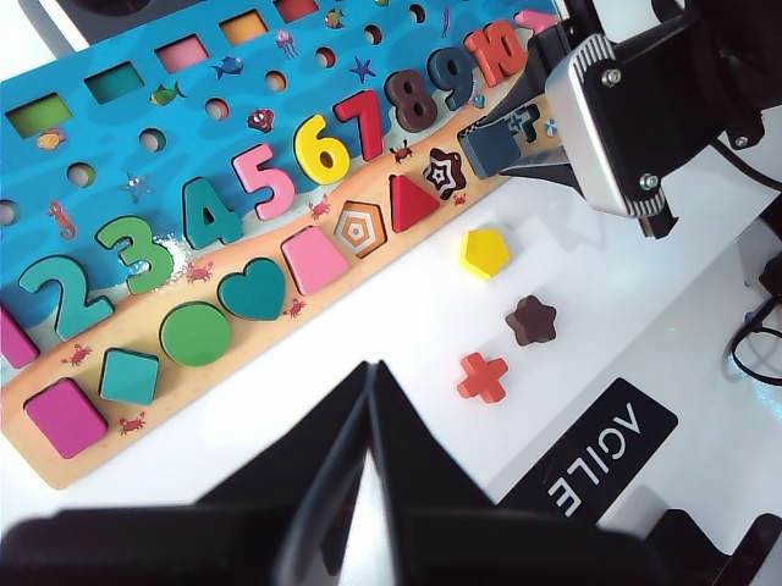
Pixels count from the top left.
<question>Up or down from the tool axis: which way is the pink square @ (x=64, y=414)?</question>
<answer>Move down.</answer>
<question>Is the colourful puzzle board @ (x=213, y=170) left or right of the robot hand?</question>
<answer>Left, judging by the image.</answer>
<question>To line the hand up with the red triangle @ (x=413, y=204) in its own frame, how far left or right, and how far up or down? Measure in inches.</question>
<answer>It's 0.2 in right and 1.1 in down.</answer>
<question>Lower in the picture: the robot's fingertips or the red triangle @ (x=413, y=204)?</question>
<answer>The robot's fingertips are lower in the picture.</answer>
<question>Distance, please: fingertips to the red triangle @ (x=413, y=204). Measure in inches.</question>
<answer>The gap is 9.2 in.</answer>
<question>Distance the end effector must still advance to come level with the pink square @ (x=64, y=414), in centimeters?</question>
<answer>Around 9.4 cm forward.</answer>
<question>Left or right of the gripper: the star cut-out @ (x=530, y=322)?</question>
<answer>Going by the photo, right.</answer>
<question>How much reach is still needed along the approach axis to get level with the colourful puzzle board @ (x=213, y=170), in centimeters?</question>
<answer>About 18.7 cm along the axis.</answer>
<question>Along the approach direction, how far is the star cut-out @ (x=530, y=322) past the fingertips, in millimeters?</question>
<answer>About 214 mm along the axis.</answer>
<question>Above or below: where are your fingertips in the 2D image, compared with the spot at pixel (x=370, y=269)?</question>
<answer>In the 2D image, the fingertips are below the spot at pixel (x=370, y=269).</answer>
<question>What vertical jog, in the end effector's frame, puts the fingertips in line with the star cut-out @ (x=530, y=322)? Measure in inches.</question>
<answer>Move 4.1 in down.</answer>
